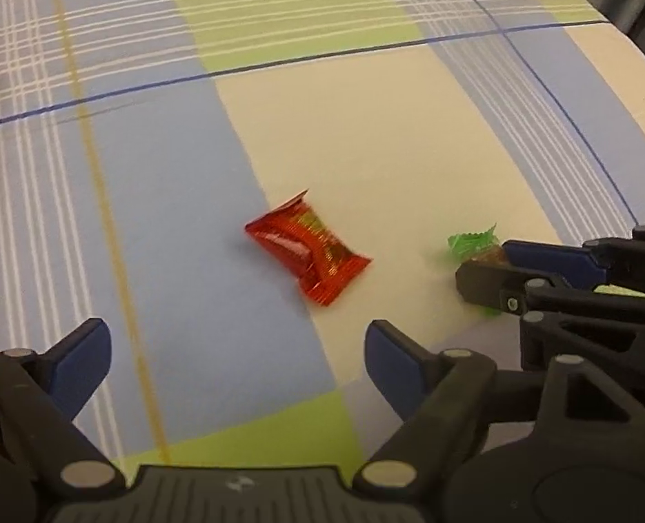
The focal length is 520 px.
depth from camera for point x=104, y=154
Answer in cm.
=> 22.7
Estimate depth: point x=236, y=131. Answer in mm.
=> 249
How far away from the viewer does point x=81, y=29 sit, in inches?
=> 10.2
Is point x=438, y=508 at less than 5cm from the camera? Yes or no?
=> No.
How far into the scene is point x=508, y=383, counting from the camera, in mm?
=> 97
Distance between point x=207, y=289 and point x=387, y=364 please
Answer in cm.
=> 10.5
